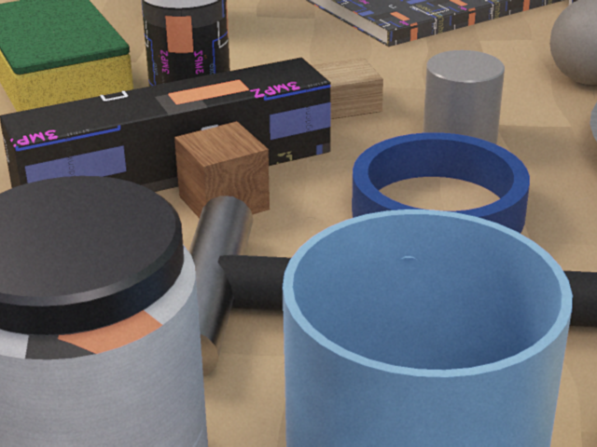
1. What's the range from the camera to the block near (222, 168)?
0.555 m
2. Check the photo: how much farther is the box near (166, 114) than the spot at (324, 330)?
0.201 m
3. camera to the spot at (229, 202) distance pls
0.539 m
